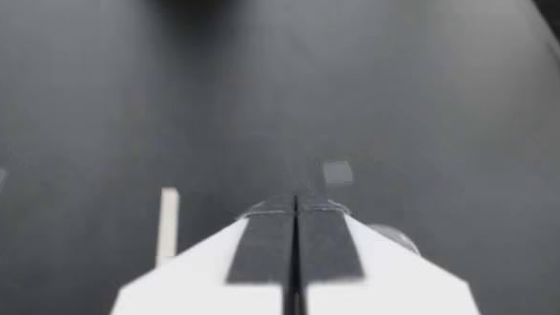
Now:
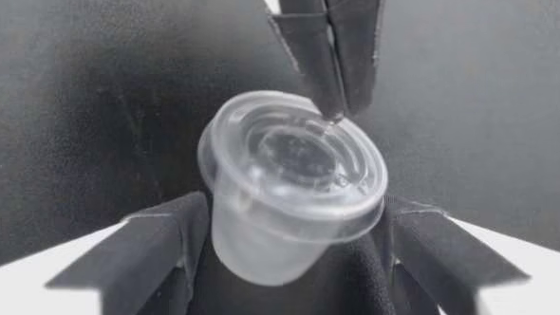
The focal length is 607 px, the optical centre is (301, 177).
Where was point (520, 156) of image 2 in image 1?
[497, 272]
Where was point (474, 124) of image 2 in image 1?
[471, 255]
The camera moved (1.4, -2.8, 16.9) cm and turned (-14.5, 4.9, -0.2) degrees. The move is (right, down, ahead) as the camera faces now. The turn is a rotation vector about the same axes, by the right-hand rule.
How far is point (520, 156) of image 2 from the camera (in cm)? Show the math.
Match in image 1: (497, 272)
Lens distortion: small
Corrected for the turn = (497, 272) rotated by (14.5, -4.9, 0.2) degrees = (440, 118)
Parallax in x = 440 − 520 = -80 px
Pixels from centre = 440 − 301 = 139 px
Depth = (focal length × move right − pixels from centre × move ahead) / parallax = (607 × 1.4 − 139 × 16.9) / (-80) = (849.8 − 2349.1) / (-80) = -1499.3 / (-80) = 18.7 cm
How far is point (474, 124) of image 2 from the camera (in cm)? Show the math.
Match in image 1: (471, 255)
Lens distortion: small
Corrected for the turn = (471, 255) rotated by (14.5, -4.9, 0.2) degrees = (416, 101)
Parallax in x = 416 − 474 = -58 px
Pixels from centre = 416 − 301 = 115 px
Depth = (focal length × move right − pixels from centre × move ahead) / parallax = (607 × 1.4 − 115 × 16.9) / (-58) = (849.8 − 1943.5) / (-58) = -1093.7 / (-58) = 18.9 cm
